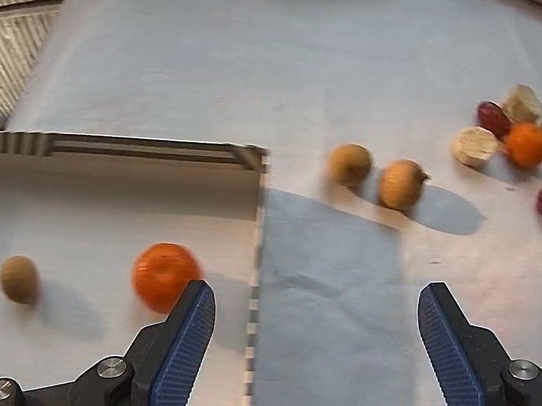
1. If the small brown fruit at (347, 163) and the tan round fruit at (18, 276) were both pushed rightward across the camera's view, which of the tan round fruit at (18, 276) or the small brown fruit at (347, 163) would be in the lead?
The small brown fruit.
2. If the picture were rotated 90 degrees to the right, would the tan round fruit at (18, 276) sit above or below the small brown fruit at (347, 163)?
Above.
